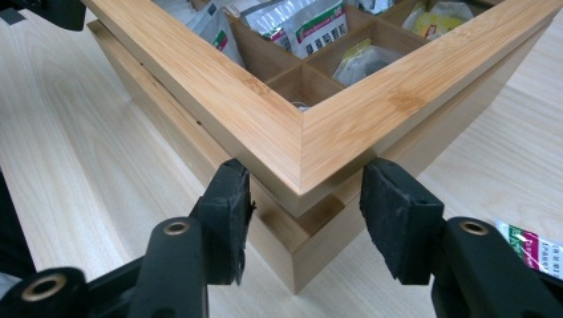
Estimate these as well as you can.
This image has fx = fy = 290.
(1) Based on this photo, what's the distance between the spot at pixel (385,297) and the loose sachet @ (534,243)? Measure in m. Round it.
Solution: 0.10 m.
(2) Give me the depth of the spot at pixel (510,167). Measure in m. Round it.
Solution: 0.21 m.
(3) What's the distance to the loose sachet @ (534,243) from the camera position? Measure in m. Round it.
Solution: 0.17 m.
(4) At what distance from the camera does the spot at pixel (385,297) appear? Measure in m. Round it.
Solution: 0.16 m.
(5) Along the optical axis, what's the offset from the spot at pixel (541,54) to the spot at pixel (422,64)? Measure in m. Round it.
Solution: -0.17 m.
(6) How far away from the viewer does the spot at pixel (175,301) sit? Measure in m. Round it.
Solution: 0.05 m.
